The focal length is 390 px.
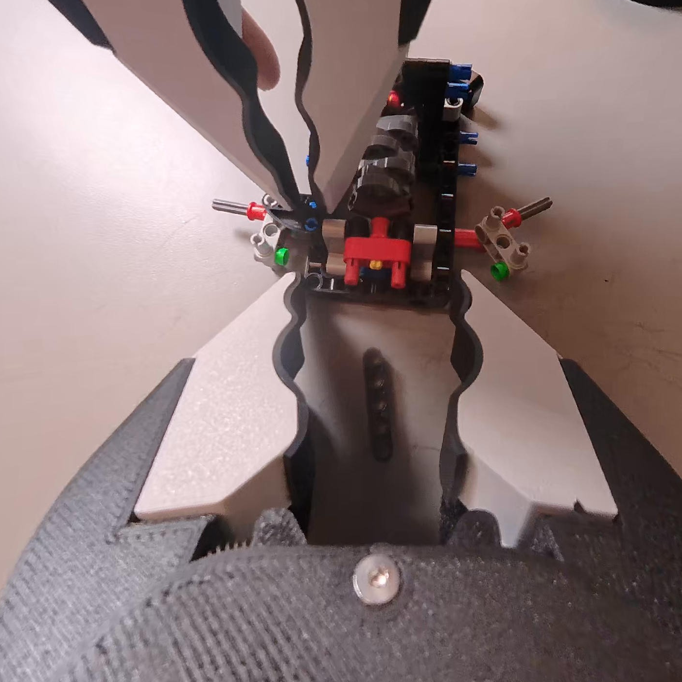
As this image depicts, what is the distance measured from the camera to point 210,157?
6.84 inches

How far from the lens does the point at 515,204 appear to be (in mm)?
157

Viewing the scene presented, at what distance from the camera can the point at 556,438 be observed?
0.235 feet

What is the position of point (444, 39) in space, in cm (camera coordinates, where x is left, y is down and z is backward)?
(-5.2, -15.0, -17.7)

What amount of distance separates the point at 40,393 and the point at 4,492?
34mm

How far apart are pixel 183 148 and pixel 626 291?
19.9 cm

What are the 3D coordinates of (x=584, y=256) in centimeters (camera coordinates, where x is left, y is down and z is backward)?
(-10.2, -3.6, -15.1)

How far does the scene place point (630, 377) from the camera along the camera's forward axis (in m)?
0.141

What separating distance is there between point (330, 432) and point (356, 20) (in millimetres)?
122

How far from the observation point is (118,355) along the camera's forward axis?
6.26 inches

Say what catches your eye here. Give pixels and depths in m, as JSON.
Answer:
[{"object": "loose black beam", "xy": [380, 405], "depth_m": 0.144}, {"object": "lego chassis", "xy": [382, 244], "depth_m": 0.132}]

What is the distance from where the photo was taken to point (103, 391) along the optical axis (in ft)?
0.514

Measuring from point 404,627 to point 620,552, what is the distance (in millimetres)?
34

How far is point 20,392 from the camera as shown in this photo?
0.522ft

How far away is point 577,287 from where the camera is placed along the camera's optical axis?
0.149m
